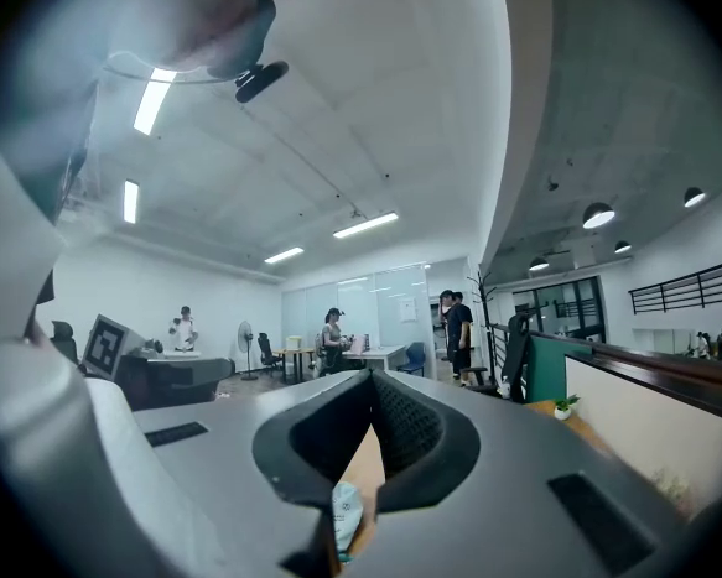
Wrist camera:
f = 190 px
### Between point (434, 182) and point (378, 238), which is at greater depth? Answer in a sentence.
Point (378, 238) is further.

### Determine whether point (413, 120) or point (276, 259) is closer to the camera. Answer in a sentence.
It looks like point (413, 120) is nearer.

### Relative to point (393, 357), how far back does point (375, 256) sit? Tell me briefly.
Close to 2.8 ft.

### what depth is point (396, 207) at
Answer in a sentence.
I'd estimate 12.7 ft.

